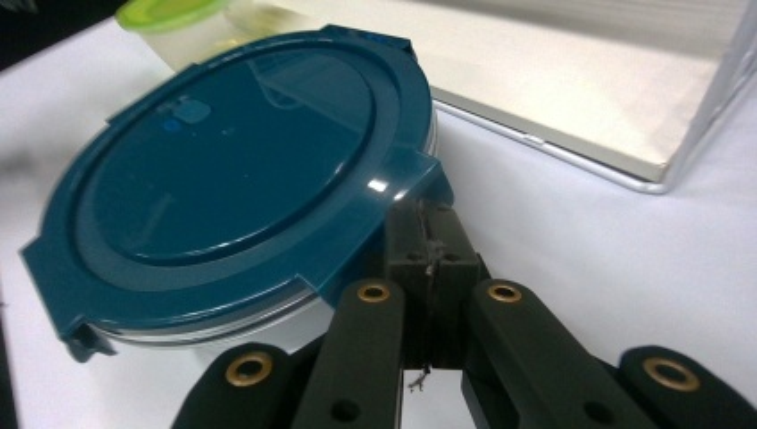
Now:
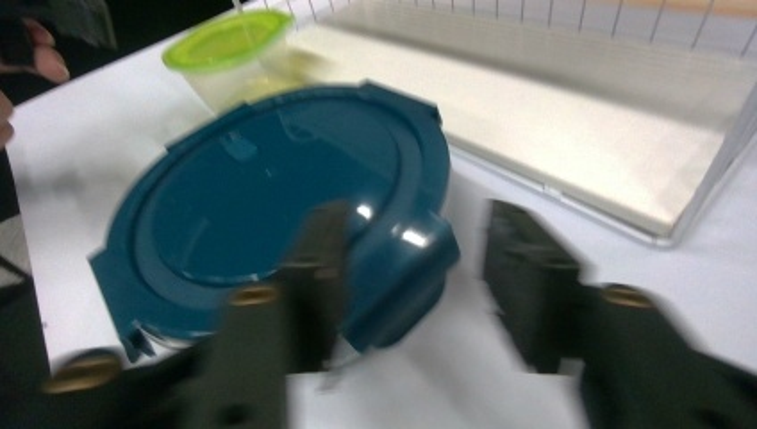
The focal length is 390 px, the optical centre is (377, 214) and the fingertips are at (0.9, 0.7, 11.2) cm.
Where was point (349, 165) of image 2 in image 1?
[317, 116]
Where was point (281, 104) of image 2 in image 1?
[234, 55]
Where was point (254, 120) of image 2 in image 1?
[207, 80]
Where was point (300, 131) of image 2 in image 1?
[261, 86]
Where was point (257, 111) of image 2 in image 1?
[210, 69]
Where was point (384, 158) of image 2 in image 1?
[356, 102]
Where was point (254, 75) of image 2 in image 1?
[220, 34]
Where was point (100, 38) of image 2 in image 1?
[18, 3]
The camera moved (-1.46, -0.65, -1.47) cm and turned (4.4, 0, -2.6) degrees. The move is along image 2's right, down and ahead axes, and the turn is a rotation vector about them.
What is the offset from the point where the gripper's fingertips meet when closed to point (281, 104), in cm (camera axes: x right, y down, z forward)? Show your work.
Match in image 1: (234, 55)
Lens distortion: small
With the camera's turn undone = (234, 55) rotated by (-4.4, 0, 2.6) degrees = (245, 83)
Disparity in x = 245 - 281 = -36 px
Pixels from centre = 245 - 377 = -132 px
Depth = (focal length · move right - pixels from centre · move ahead) / disparity = (390 · (-1.46) - (-132) · (-1.47)) / (-36) = (-569.4 - 194.04) / (-36) = -763.44 / (-36) = 21.2 cm
Right of the camera = (x - centre x) · depth / focal length = (281 - 377) · 21.2 / 390 = -5.2 cm
Down from the camera = (y - centre y) · depth / focal length = (104 - 214) · 21.2 / 390 = -6.0 cm
Offset = (right, down, depth) - fingertips = (-5.2, -6.0, 21.2) - (0.9, 0.7, 11.2) = (-6.1, -6.7, 10.0) cm
Would the fingertips close on that exact spot? no
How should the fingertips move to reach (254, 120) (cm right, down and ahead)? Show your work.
Match in image 1: (207, 80)
Lens distortion: small
With the camera's turn undone = (207, 80) rotated by (-4.4, 0, 2.6) degrees = (216, 105)
Disparity in x = 216 - 254 = -38 px
Pixels from centre = 216 - 377 = -161 px
Depth = (focal length · move right - pixels from centre · move ahead) / disparity = (390 · (-1.46) - (-161) · (-1.47)) / (-38) = (-569.4 - 236.67) / (-38) = -806.07 / (-38) = 21.2 cm
Right of the camera = (x - centre x) · depth / focal length = (254 - 377) · 21.2 / 390 = -6.7 cm
Down from the camera = (y - centre y) · depth / focal length = (120 - 214) · 21.2 / 390 = -5.1 cm
Offset = (right, down, depth) - fingertips = (-6.7, -5.1, 21.2) - (0.9, 0.7, 11.2) = (-7.6, -5.8, 10.0) cm
Would the fingertips close on that exact spot? no
